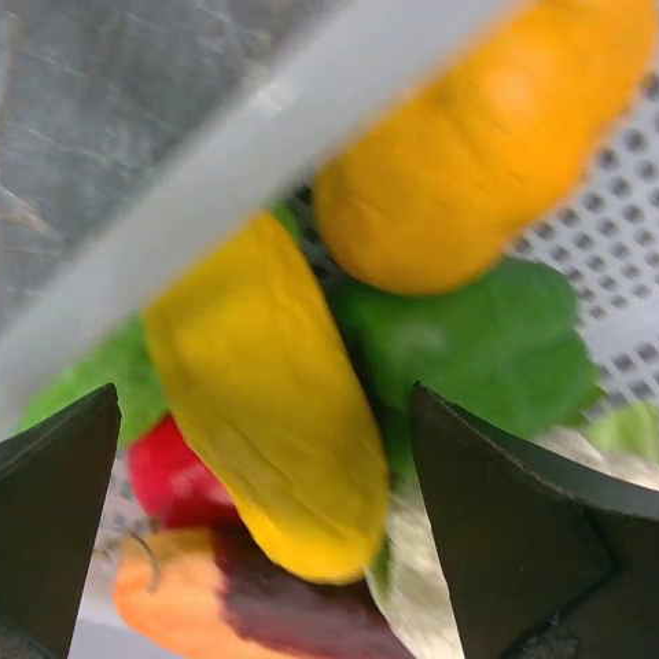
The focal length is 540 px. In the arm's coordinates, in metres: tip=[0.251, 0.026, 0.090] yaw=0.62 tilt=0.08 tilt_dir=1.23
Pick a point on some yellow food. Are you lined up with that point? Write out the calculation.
Yellow food: pixel (265, 397)
Where the gripper would land: (261, 405)
Gap right in the image ≈ 0.001 m
Gap up in the image ≈ 0.022 m
Image right, in the arm's axes = (cos(yaw), sin(yaw)) = (cos(0.62), sin(0.62)) = (0.814, 0.581)
Image up, in the arm's axes = (-sin(yaw), cos(yaw)) = (-0.581, 0.814)
Move = gap right × image right + gap up × image up = 0.001 × (0.814, 0.581) + 0.022 × (-0.581, 0.814) = (-0.012, 0.018) m
New position = tip + move = (0.251, 0.026) + (-0.012, 0.018) = (0.239, 0.044) m
Distance to move = √((-0.012)² + 0.018²) = 0.022 m
Lined up (within 0.02 m)? 0.022 ≥ 0.02, so no
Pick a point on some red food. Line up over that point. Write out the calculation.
Red food: pixel (177, 490)
Where the gripper would land: (261, 405)
Gap right in the image ≈ -0.029 m
Gap up in the image ≈ -0.054 m
Image right, in the arm's axes = (cos(yaw), sin(yaw)) = (cos(0.62), sin(0.62)) = (0.814, 0.581)
Image up, in the arm's axes = (-sin(yaw), cos(yaw)) = (-0.581, 0.814)
Move = gap right × image right + gap up × image up = -0.029 × (0.814, 0.581) + (-0.054) × (-0.581, 0.814) = (0.008, -0.061) m
New position = tip + move = (0.251, 0.026) + (0.008, -0.061) = (0.259, -0.035) m
Distance to move = √(0.008² + (-0.061)²) = 0.062 m
Lined up before moving (within 0.02 m)? 0.062 ≥ 0.02, so no
